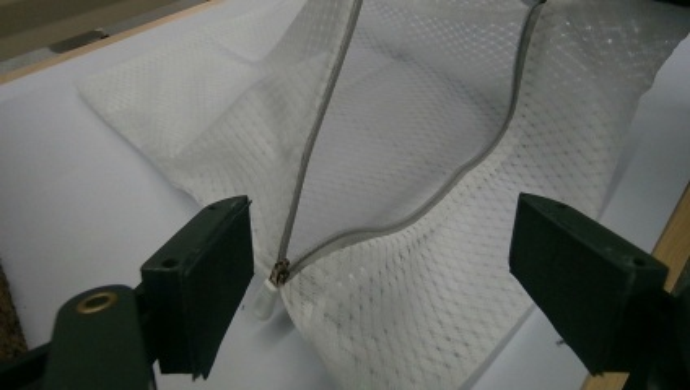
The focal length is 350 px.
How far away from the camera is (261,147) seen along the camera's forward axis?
23.0cm

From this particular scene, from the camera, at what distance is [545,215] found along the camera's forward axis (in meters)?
0.09

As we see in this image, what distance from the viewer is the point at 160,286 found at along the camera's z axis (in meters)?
0.07

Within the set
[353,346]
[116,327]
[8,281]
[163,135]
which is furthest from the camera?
[163,135]

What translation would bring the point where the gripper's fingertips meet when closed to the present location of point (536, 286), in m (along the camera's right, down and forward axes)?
(0.039, 0.016, -0.024)

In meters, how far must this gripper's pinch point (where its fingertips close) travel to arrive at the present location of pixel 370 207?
0.09

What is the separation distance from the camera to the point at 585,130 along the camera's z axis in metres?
0.20

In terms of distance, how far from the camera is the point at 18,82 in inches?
13.37

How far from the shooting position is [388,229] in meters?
0.19

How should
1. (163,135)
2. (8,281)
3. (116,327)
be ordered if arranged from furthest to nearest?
(163,135) > (8,281) > (116,327)

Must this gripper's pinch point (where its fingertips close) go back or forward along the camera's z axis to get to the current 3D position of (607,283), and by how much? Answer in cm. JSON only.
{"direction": "back", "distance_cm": 4.6}

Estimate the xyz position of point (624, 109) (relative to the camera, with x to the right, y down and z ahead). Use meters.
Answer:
(0.156, -0.048, 0.196)

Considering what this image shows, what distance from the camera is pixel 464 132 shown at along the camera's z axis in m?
0.24

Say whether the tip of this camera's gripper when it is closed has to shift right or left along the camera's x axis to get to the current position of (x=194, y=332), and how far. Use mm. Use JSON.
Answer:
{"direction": "left", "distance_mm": 39}

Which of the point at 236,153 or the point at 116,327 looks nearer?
the point at 116,327

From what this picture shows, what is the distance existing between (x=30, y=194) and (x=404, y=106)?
0.26 m

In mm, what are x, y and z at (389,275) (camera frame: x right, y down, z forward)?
(22, 39, 172)

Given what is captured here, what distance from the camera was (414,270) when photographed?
17.4 cm

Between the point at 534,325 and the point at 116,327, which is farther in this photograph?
the point at 534,325

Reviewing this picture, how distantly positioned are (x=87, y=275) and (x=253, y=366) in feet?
0.36

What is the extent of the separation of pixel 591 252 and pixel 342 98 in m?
0.23

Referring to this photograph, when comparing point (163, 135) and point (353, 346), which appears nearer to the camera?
point (353, 346)

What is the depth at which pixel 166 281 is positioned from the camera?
0.213 ft

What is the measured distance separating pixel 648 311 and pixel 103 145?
31.2 cm

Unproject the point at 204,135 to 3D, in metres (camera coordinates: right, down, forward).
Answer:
(-0.102, -0.043, 0.254)

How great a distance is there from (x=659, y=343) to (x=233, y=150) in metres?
0.22

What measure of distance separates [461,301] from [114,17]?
1.55m
